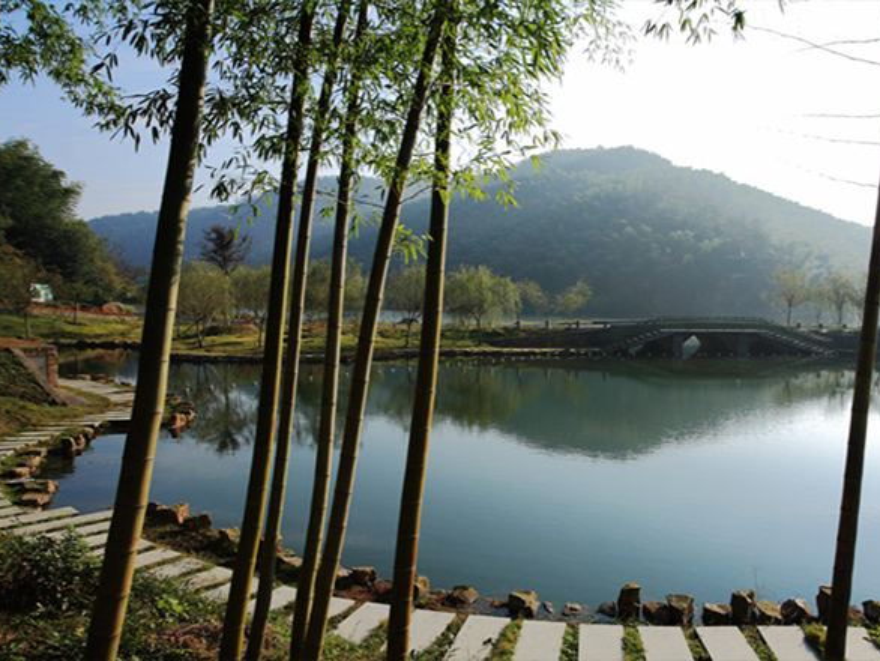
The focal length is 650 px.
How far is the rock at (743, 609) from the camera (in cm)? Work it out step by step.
Edges: (741, 589), (741, 625)
True span ≈ 27.0 cm
Span in pixels = 625 - 589 = 36 px
Depth = focal length * true span / span in pixels = 650 * 27.0 / 36 = 487.5 cm
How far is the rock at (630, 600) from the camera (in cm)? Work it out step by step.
Edges: (628, 583), (628, 621)
True span ≈ 31.8 cm
Span in pixels = 621 - 583 = 38 px
Depth = focal length * true span / span in pixels = 650 * 31.8 / 38 = 543.9 cm
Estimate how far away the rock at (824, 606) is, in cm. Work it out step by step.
Edges: (827, 585), (823, 623)
True span ≈ 30.7 cm
Span in pixels = sqrt((827 - 823)^2 + (623 - 585)^2) = 38 px
Depth = focal length * true span / span in pixels = 650 * 30.7 / 38 = 525.1 cm
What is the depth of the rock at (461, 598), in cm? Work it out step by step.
Edges: (444, 597), (479, 597)
True span ≈ 29.3 cm
Span in pixels = 479 - 444 = 35 px
Depth = focal length * true span / span in pixels = 650 * 29.3 / 35 = 544.1 cm
